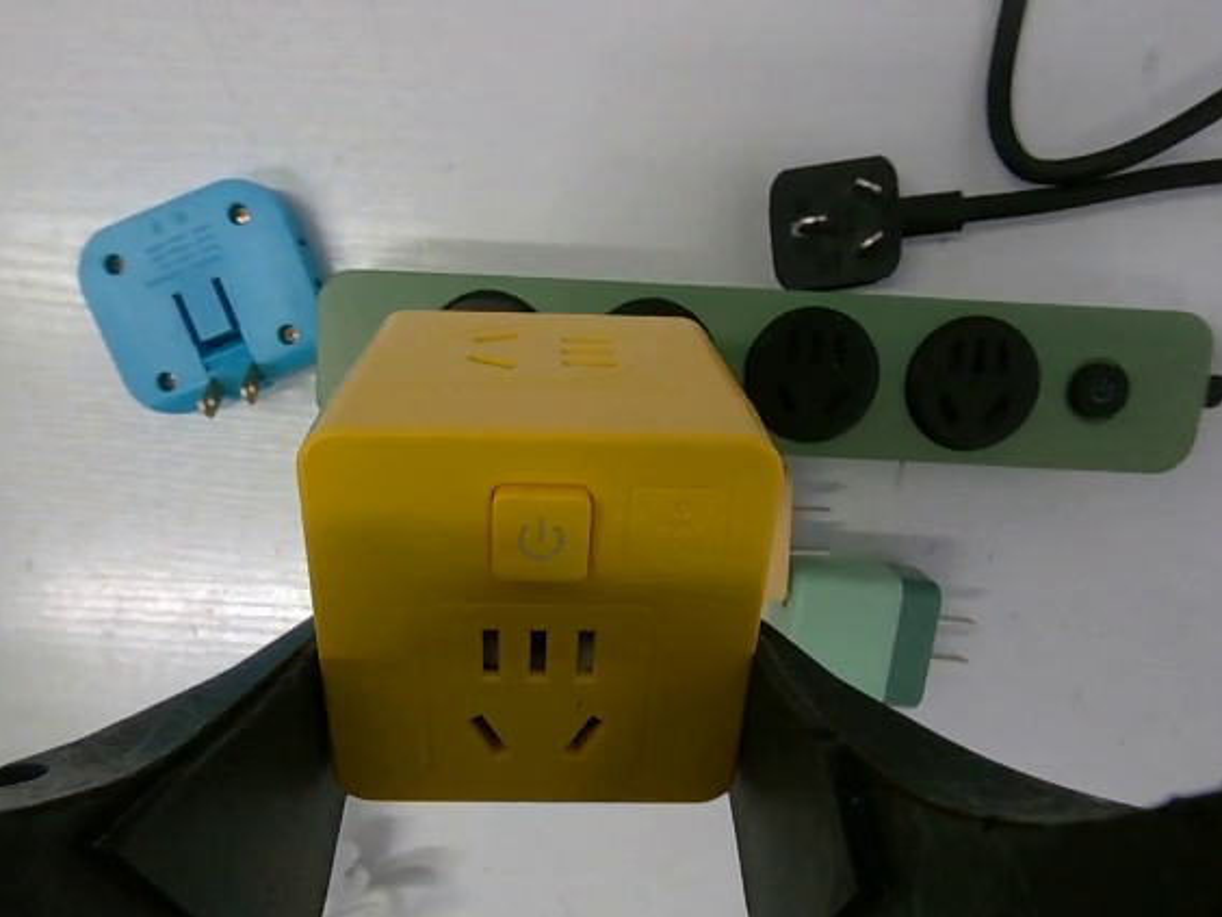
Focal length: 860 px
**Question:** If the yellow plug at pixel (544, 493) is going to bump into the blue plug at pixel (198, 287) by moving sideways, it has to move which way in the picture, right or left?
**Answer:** Left.

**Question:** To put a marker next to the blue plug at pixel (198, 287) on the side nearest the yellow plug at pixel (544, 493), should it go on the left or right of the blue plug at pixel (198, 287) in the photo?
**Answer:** Right.

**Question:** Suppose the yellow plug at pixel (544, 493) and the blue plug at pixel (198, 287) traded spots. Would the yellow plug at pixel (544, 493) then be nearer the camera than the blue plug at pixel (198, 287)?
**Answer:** No.

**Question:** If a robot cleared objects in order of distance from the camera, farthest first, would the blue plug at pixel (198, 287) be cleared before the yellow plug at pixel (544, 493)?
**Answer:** Yes.

